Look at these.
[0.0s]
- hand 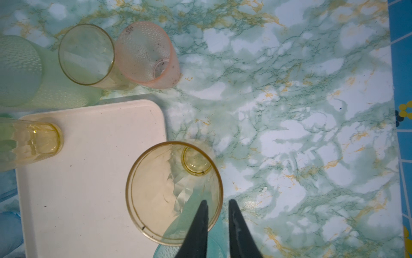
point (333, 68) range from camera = 10 in
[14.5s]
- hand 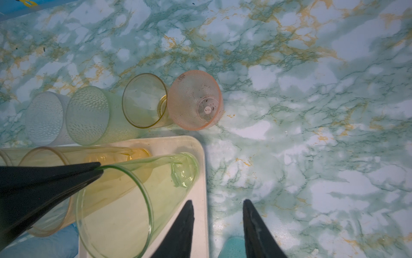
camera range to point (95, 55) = 13 in
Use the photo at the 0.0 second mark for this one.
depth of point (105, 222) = 10 in
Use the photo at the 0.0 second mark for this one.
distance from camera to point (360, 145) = 10 in
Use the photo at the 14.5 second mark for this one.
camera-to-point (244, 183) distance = 10 in
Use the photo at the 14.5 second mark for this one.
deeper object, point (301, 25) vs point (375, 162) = point (301, 25)
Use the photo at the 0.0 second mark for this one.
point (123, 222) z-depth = 10 in
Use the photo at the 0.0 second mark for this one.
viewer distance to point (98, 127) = 10 in
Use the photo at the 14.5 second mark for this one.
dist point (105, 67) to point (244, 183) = 14 in
